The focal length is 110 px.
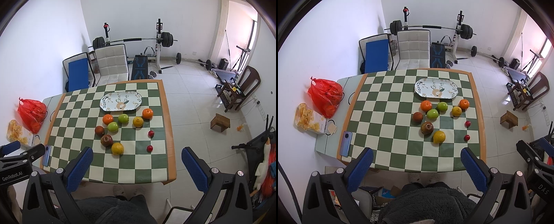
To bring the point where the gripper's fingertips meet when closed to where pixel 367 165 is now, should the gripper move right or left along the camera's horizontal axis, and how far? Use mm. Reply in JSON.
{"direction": "left", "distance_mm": 52}

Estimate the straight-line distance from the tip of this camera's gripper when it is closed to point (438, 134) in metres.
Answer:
0.383

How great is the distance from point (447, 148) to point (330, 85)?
913mm

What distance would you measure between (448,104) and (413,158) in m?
0.373

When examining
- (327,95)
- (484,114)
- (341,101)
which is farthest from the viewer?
(484,114)

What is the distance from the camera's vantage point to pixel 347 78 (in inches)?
30.57

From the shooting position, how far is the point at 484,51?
1.960 metres

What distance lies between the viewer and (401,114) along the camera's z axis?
0.602 meters

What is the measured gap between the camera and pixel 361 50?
3.517 ft

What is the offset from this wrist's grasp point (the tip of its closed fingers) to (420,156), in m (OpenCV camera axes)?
(0.018, 0.160, 0.375)

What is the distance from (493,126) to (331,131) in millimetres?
1900

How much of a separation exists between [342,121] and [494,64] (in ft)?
10.556

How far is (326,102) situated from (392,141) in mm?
573

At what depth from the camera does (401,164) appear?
489 mm

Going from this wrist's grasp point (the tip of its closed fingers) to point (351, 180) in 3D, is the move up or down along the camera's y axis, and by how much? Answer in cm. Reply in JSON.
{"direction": "down", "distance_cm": 1.9}

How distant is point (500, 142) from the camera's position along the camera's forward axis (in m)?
1.175

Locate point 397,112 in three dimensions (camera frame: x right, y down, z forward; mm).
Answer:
(-110, -26, 609)

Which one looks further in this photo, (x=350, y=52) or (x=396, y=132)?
(x=350, y=52)

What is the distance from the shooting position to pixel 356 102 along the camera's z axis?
65.3cm

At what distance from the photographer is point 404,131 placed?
22.02 inches

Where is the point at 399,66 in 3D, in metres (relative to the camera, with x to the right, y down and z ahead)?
(-0.218, -0.641, 1.220)

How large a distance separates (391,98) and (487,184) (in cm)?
65.4

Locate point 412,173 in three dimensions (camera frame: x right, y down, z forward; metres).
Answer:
(-0.049, 0.623, 1.042)

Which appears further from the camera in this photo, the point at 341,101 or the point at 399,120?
the point at 341,101

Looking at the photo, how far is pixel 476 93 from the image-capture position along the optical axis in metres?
0.652

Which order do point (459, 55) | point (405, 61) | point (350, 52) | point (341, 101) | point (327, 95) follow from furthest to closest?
point (459, 55) → point (405, 61) → point (350, 52) → point (341, 101) → point (327, 95)

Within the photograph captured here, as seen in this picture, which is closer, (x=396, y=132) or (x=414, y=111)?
(x=396, y=132)
